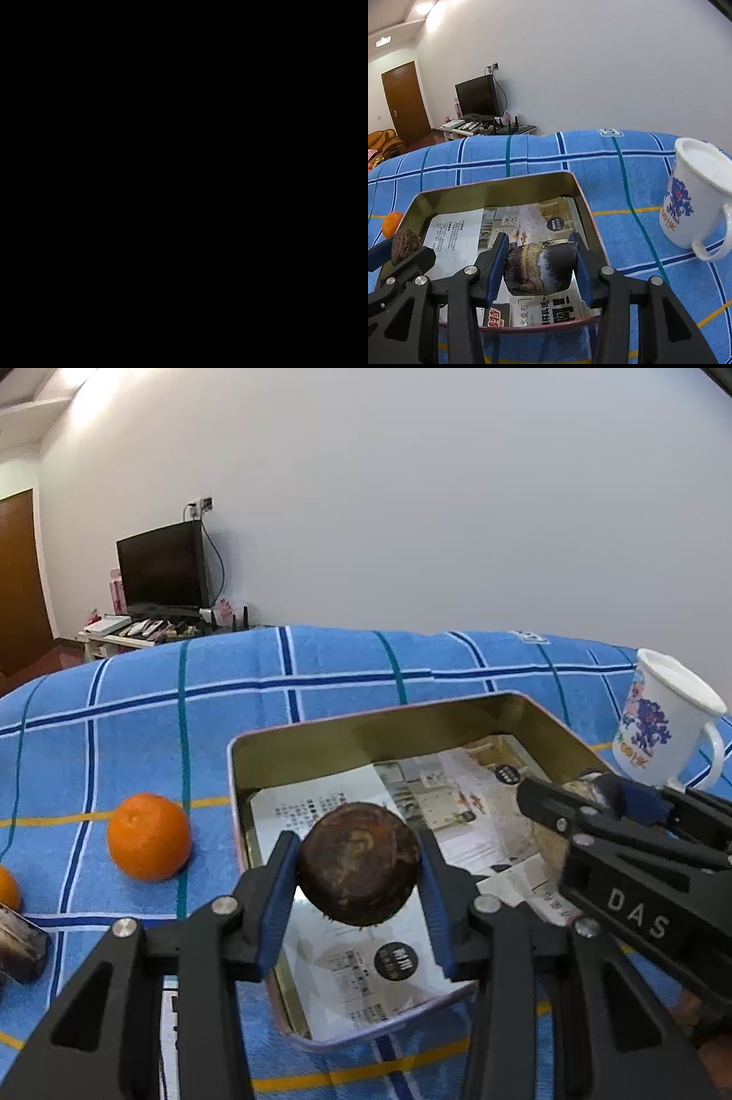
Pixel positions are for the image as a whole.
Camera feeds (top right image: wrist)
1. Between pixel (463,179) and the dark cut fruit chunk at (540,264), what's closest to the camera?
The dark cut fruit chunk at (540,264).
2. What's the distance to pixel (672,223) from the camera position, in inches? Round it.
6 in.
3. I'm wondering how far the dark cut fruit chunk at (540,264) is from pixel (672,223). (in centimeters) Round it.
15 cm.
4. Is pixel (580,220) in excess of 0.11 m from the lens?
Yes.
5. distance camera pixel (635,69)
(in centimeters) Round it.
76 cm.
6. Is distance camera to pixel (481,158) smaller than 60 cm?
Yes.
